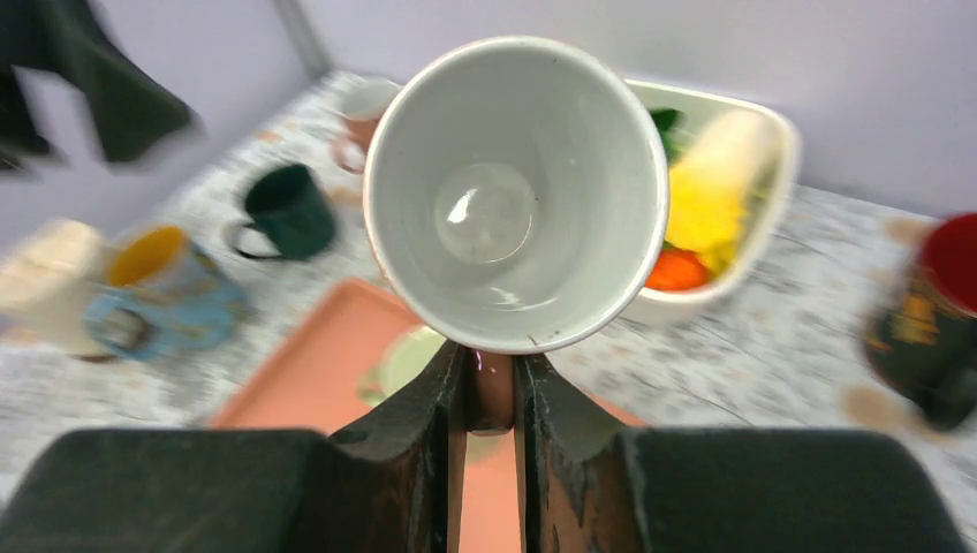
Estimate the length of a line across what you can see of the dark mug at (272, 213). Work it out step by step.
Real size: about 9.9 cm
Edges: (255, 183), (298, 259)
Size in the image = sqrt((298 - 255)^2 + (259 - 183)^2) = 87 px
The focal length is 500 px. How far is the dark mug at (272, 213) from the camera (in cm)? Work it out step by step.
Distance = focal length * real size / size in the image = 500 * 9.9 / 87 = 56.9 cm
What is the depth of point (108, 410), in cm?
51.3
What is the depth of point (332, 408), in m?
0.451
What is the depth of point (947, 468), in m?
0.352
